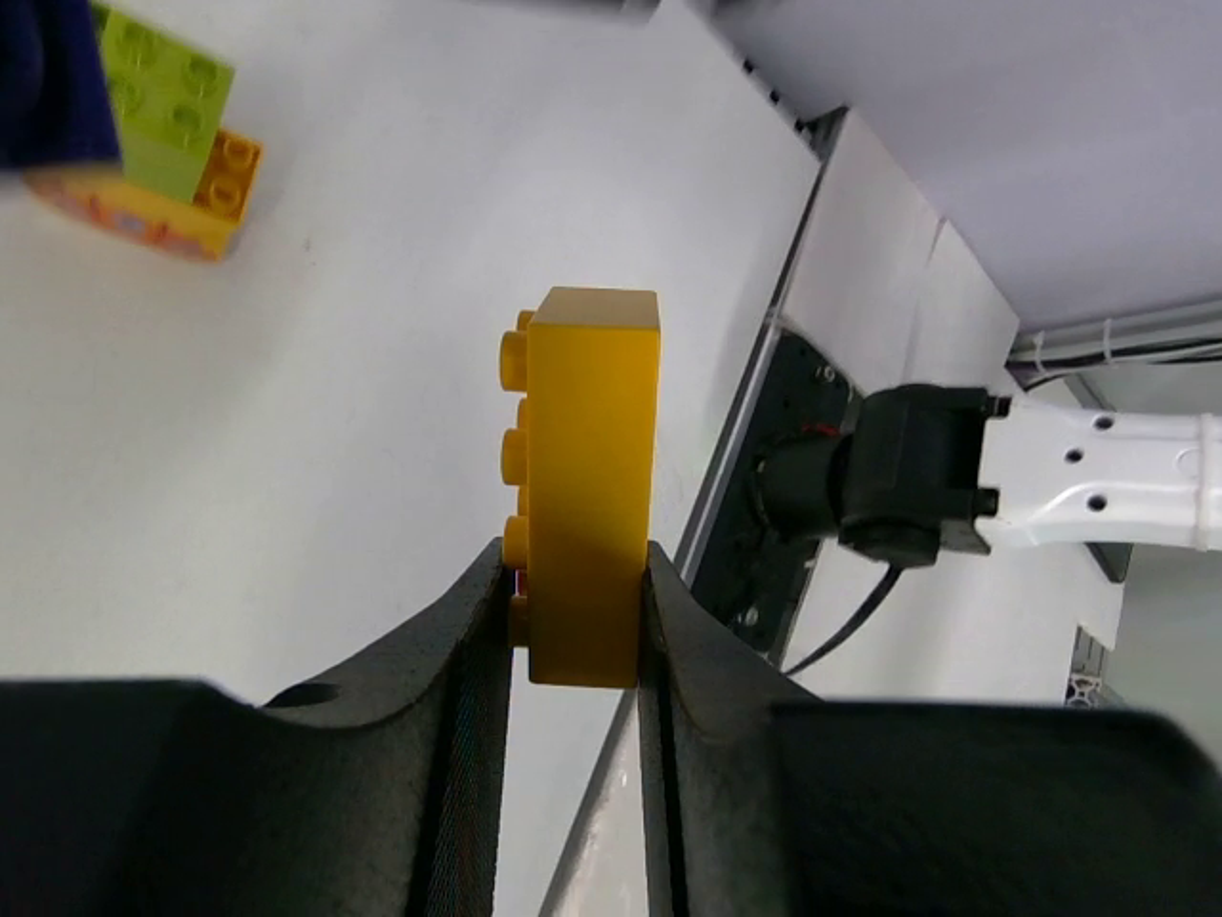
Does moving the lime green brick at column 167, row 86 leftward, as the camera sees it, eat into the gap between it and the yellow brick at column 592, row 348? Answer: No.
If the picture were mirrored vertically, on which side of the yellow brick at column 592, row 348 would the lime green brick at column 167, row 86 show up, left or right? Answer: Left.
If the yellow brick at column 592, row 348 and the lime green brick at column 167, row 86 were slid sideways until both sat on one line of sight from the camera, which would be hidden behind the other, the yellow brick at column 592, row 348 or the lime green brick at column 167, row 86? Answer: The lime green brick.
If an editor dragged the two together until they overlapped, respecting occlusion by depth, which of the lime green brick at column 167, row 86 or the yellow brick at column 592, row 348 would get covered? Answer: The lime green brick.
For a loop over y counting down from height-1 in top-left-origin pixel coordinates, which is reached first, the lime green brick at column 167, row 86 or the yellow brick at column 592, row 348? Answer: The yellow brick.
